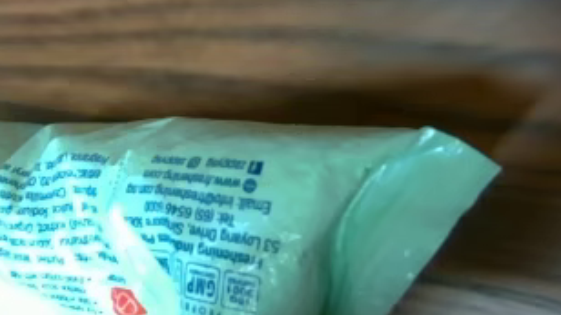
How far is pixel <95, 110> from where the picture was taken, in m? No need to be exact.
0.12
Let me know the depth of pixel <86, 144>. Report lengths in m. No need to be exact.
0.10
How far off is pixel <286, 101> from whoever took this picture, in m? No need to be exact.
0.10
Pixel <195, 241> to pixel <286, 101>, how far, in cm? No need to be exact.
3
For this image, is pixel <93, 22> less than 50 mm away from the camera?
No
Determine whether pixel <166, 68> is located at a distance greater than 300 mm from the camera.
No
